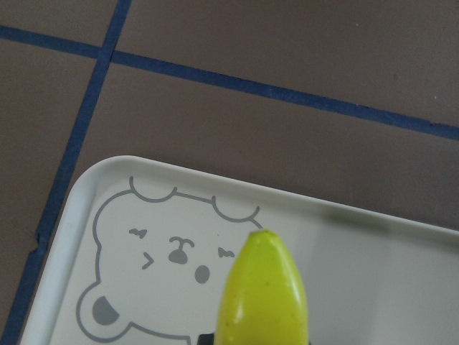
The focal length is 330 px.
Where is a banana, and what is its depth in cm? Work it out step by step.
Position in the image: (263, 305)
Edges: (225, 287), (303, 287)
Apparent size = 303 − 225 = 78 px
Real size ≈ 2.9 cm
Distance = focal length × real size ÷ apparent size = 330 × 2.9 ÷ 78 = 12.3 cm
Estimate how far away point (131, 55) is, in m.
0.24
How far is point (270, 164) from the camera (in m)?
0.22
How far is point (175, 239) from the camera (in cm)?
20.9
